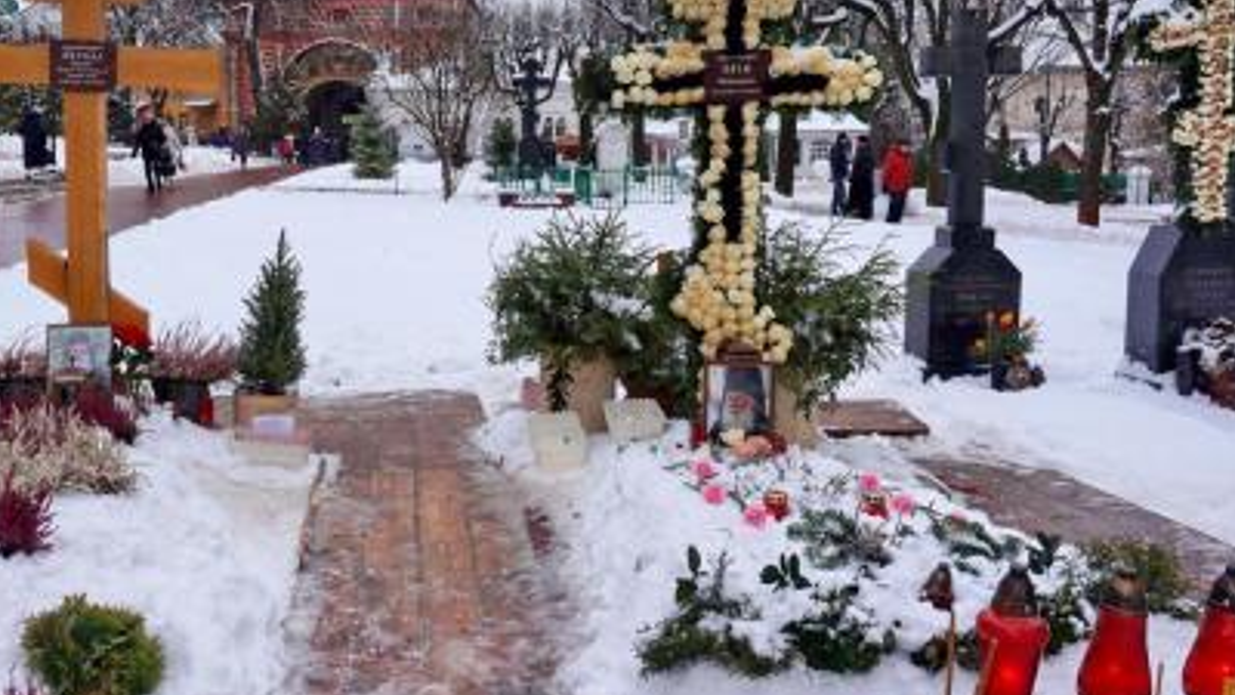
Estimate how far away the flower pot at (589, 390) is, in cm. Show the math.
Endpoints: (600, 356), (587, 432)
Actual size ≈ 37.9 cm
Size in the image = √((600 - 587)² + (432 - 356)²) = 77 px
Focal length ≈ 1320 px
Distance from the camera = focal length · actual size / size in the image = 1320 · 37.9 / 77 = 649.7 cm
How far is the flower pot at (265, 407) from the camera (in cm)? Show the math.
Endpoints: (234, 409), (297, 409)
Actual size ≈ 29.4 cm
Size in the image = 297 - 234 = 63 px
Distance from the camera = focal length · actual size / size in the image = 1320 · 29.4 / 63 = 616.0 cm
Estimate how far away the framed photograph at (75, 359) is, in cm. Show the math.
Endpoints: (45, 355), (112, 355)
Actual size ≈ 30.8 cm
Size in the image = 112 - 45 = 67 px
Distance from the camera = focal length · actual size / size in the image = 1320 · 30.8 / 67 = 606.8 cm
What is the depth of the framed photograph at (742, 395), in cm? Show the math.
Endpoints: (737, 360), (736, 438)
Actual size ≈ 35.4 cm
Size in the image = √((737 - 736)² + (438 - 360)²) = 78 px
Distance from the camera = focal length · actual size / size in the image = 1320 · 35.4 / 78 = 599.1 cm
